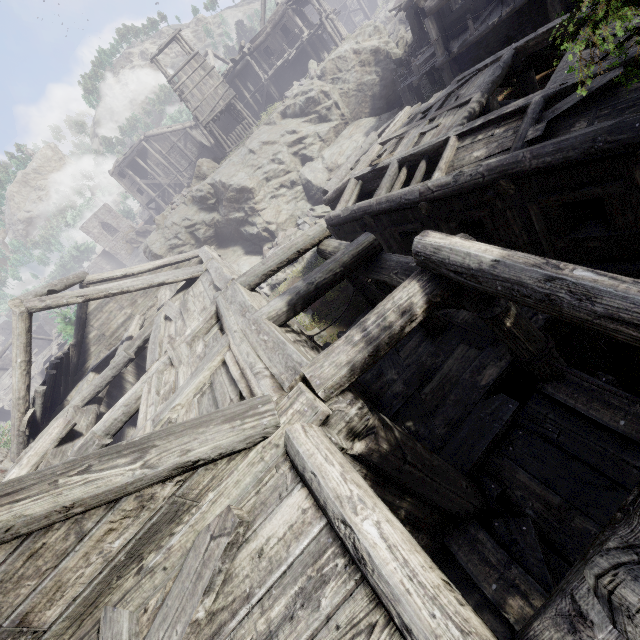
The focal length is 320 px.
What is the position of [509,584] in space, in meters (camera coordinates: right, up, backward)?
(2.10, -2.93, -3.54)

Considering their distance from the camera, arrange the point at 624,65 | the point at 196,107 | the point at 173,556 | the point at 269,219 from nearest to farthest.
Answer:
the point at 173,556, the point at 624,65, the point at 269,219, the point at 196,107

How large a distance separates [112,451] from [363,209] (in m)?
9.57

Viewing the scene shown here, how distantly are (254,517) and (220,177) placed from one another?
22.9m

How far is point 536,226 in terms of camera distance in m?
7.28

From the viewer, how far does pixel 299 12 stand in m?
31.7

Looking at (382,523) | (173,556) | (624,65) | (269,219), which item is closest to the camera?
(382,523)

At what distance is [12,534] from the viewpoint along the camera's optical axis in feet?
7.65

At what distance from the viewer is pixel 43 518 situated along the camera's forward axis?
94.0 inches

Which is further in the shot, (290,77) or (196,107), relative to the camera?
(290,77)

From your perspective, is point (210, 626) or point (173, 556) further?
point (173, 556)

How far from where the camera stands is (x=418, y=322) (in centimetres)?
339

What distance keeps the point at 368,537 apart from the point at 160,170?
178ft

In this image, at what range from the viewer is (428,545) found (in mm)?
4113

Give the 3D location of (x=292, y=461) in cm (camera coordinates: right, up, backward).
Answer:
(-24, -125, -283)

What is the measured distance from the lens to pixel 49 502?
2.39m

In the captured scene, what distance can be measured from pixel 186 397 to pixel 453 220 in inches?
302

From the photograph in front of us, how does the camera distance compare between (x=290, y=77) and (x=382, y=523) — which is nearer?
(x=382, y=523)

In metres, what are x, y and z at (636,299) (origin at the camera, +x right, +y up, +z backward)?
(2.00, 0.13, -2.02)

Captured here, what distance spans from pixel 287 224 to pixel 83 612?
2096cm

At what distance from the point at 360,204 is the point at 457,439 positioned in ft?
26.1

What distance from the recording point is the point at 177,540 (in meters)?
2.90

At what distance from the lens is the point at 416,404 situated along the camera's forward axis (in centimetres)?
582
